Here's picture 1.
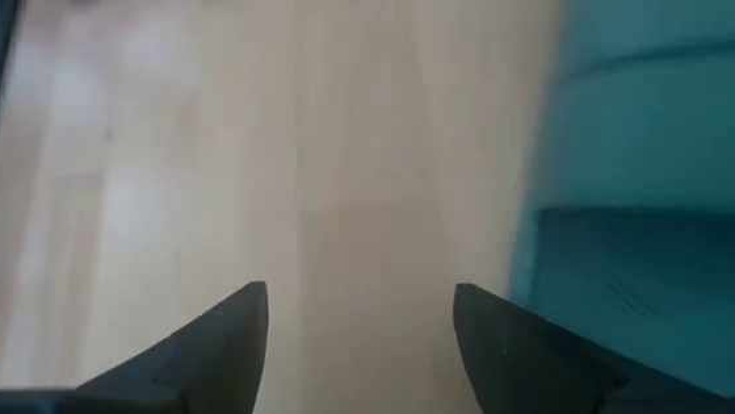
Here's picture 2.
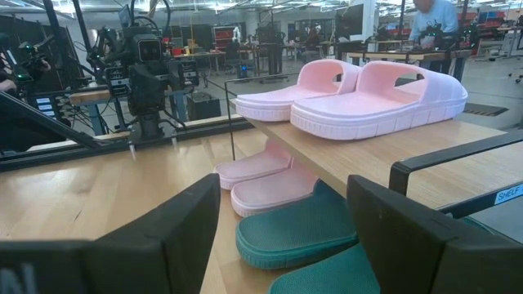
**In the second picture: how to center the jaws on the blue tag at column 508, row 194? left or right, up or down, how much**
6.1 inches to the right / 1.4 inches down.

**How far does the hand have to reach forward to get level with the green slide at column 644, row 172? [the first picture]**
0.4 inches.

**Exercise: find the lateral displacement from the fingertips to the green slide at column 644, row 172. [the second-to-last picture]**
2.8 inches to the right.

